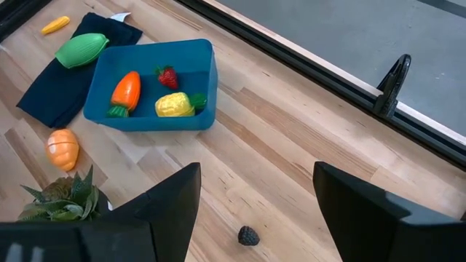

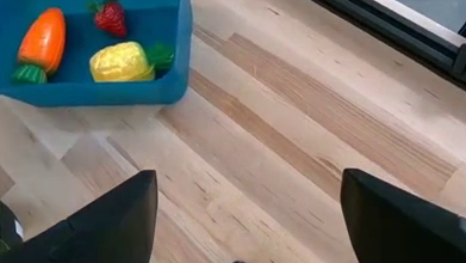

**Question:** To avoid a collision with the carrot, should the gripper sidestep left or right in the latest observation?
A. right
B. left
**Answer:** A

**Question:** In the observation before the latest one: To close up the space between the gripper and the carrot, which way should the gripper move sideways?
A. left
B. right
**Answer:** A

